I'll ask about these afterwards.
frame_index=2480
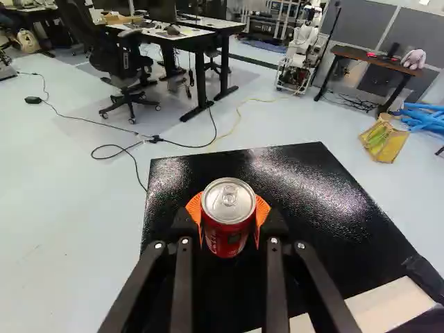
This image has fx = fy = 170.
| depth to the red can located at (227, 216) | 0.16 metres |
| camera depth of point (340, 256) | 0.28 metres |
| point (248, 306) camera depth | 0.23 metres |
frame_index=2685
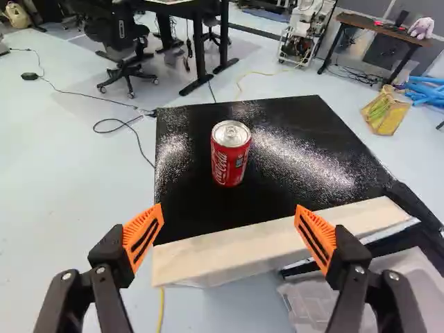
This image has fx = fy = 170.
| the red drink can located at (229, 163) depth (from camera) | 0.25 metres |
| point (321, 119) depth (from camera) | 0.44 metres |
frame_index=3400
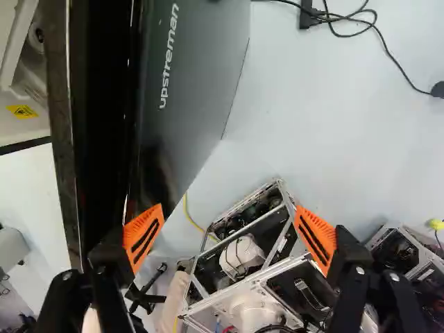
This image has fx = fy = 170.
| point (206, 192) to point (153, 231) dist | 0.88 metres |
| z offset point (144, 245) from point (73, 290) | 0.05 metres |
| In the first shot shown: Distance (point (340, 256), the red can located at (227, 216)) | 0.24 metres |
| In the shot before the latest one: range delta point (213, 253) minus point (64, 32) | -2.70 metres |
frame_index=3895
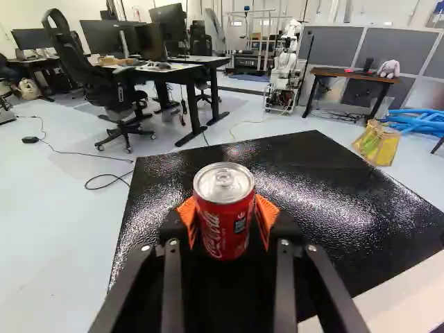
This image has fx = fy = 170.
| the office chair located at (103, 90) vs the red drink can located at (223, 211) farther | the office chair |
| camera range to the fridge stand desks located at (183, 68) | 1.55 metres |
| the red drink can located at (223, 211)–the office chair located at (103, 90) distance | 1.96 metres |
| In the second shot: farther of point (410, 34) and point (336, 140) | point (410, 34) |
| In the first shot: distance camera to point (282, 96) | 2.59 metres |
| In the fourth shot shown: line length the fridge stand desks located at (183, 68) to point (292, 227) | 1.82 metres |
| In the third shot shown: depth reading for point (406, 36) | 0.65 metres |
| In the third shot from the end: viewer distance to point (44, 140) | 1.36 metres |
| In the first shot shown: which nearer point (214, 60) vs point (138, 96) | point (138, 96) |
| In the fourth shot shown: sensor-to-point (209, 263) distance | 0.20 metres |
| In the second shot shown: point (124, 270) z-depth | 0.12 metres |
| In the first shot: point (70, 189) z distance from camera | 1.22 metres |
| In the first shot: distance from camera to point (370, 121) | 2.24 metres |
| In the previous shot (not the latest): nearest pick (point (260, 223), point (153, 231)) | point (153, 231) |
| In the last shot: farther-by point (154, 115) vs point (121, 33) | 0.78 metres |
